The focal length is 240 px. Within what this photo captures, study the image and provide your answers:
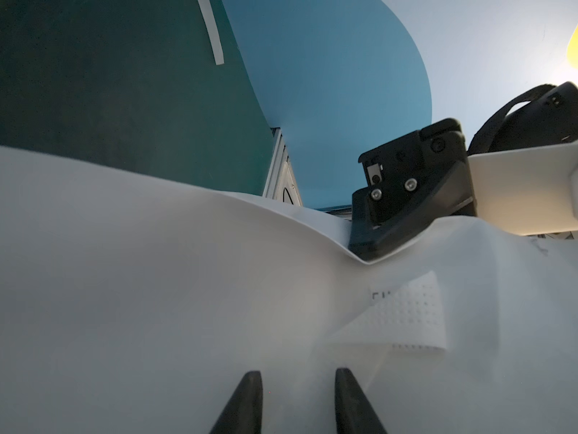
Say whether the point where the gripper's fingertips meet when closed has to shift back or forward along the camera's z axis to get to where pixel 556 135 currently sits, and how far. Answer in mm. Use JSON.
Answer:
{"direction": "forward", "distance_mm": 69}

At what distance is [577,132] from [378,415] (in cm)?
21.1

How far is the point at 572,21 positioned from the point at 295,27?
1.327ft

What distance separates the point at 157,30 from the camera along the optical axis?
0.778 ft

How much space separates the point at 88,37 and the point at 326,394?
25.4cm

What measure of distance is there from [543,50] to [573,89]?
345 millimetres

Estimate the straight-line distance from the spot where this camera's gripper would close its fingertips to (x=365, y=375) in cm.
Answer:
2.8

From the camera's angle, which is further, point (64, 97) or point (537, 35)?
point (537, 35)

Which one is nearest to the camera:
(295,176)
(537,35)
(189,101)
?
(189,101)

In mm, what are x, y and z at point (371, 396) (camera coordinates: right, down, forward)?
(33, 67, 91)

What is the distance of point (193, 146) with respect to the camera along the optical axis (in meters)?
0.28

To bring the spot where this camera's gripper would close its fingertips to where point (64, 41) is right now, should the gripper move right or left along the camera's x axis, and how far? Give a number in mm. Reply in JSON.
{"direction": "left", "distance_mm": 146}

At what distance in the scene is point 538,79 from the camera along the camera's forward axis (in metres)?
0.41

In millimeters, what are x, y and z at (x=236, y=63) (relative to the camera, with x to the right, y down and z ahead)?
(-75, -207, 369)

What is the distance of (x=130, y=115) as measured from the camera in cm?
20.9

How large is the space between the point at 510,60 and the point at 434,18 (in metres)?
0.15

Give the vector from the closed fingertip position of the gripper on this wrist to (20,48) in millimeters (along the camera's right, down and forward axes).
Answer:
(-153, -143, 56)

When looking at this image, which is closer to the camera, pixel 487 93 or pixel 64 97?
pixel 64 97

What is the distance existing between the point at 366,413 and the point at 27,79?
0.23 meters

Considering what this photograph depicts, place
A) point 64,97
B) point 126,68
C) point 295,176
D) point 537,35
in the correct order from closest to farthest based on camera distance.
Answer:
point 64,97 → point 126,68 → point 537,35 → point 295,176

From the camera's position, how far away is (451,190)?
0.12m

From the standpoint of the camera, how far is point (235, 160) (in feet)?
1.18

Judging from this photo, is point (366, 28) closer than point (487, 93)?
Yes

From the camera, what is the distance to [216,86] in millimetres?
322

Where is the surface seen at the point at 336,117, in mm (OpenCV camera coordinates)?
(102, -195, 519)

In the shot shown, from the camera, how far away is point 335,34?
0.40m

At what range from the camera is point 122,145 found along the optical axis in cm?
20.1
